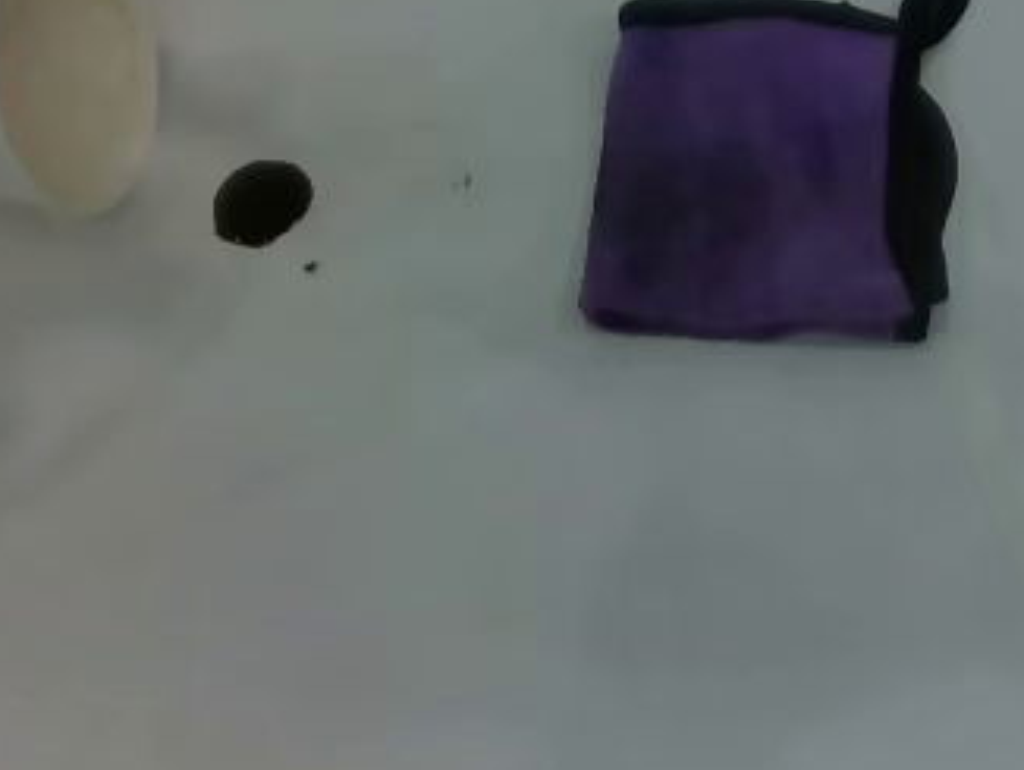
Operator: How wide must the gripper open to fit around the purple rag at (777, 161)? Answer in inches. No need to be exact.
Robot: 4
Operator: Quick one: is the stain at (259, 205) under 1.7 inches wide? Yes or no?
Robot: Yes.
